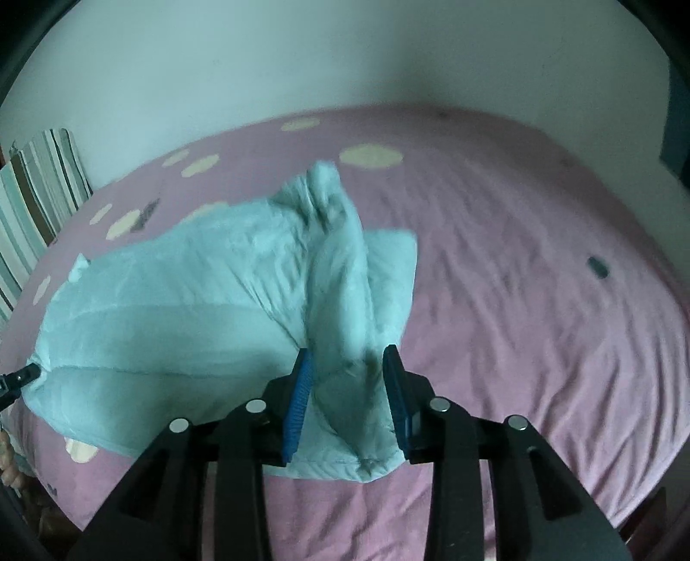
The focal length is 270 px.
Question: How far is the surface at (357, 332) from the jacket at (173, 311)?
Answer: 6.0 in

